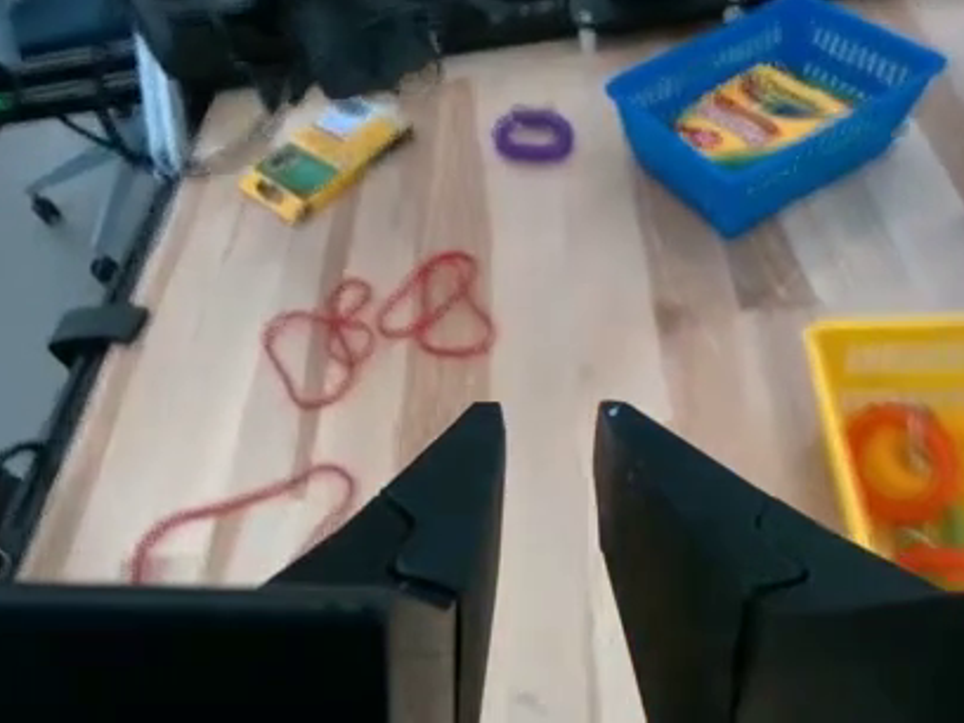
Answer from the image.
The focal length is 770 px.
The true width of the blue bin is 158mm.
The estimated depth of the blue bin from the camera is 484mm.
